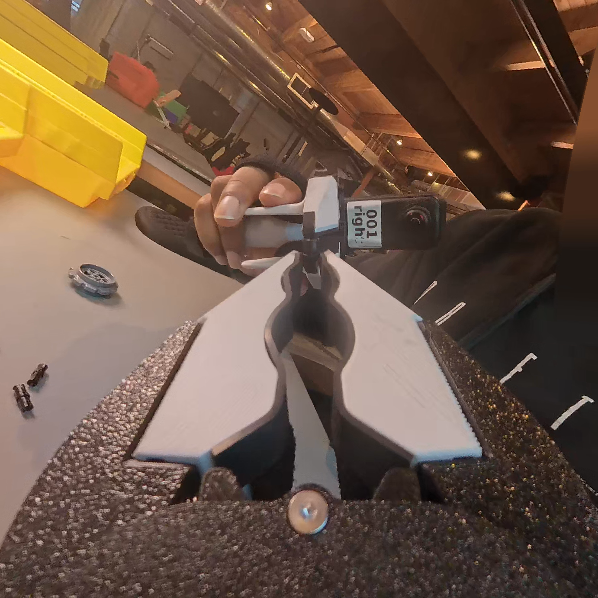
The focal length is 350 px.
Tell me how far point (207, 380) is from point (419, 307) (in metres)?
0.348

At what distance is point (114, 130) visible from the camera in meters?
0.588

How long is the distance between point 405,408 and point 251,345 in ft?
0.129

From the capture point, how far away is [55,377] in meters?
0.223

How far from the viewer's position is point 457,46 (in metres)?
3.551

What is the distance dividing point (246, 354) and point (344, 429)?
1.14 inches

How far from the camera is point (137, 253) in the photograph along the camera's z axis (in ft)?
1.458

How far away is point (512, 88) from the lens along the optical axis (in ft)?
12.104

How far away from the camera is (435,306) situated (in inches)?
14.72

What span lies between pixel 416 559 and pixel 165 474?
42 millimetres

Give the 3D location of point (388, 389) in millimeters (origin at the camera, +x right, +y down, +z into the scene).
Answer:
(20, 20, 76)

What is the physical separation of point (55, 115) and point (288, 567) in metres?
0.503

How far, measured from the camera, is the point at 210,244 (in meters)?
0.254

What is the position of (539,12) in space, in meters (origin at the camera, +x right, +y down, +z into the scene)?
(1.905, -2.268, 2.599)

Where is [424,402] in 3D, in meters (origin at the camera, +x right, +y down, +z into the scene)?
(0.027, 0.022, 0.073)

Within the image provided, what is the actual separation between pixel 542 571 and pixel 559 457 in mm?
23

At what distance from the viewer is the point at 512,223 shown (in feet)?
1.245

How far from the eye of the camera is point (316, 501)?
0.178 ft
